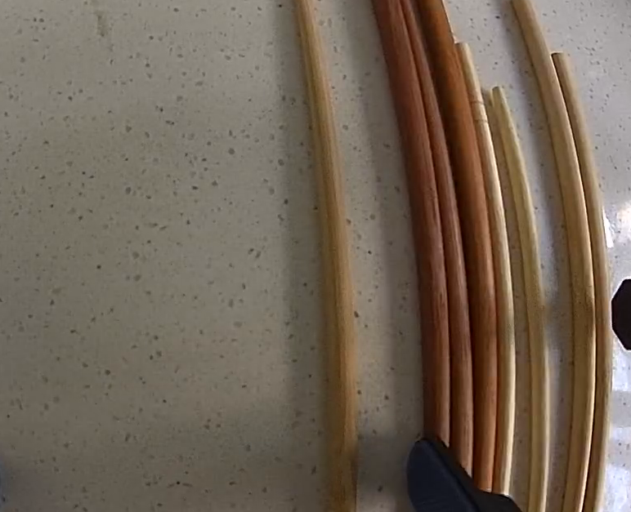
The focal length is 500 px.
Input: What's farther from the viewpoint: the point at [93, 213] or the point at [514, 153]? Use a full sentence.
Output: Of the pair the point at [93, 213] and the point at [514, 153], the one farther out is the point at [514, 153].
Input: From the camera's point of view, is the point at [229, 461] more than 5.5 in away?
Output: No.
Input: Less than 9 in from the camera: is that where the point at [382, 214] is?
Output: Yes.
